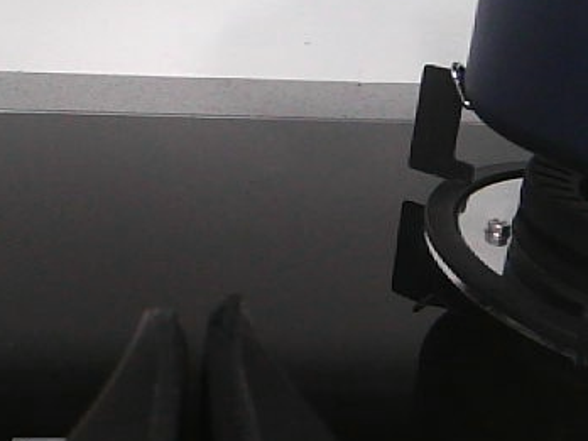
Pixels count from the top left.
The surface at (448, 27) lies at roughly 57 centimeters from the camera.
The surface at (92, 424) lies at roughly 8 centimeters from the camera.
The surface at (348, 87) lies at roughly 56 centimeters from the camera.
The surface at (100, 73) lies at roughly 54 centimeters from the camera.
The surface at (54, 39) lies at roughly 53 centimeters from the camera.
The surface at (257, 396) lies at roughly 9 centimeters from the camera.
